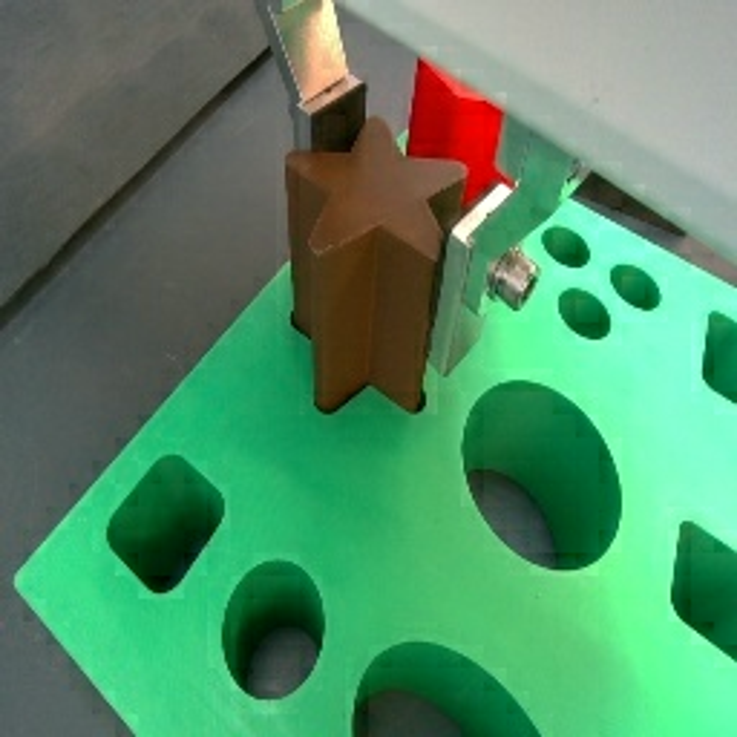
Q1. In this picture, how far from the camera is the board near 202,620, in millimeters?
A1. 117 millimeters

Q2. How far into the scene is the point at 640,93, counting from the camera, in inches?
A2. 2.4 inches

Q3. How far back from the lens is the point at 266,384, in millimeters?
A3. 151 millimeters

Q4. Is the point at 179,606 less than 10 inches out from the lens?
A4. yep

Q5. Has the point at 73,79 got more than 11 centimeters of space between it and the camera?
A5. yep

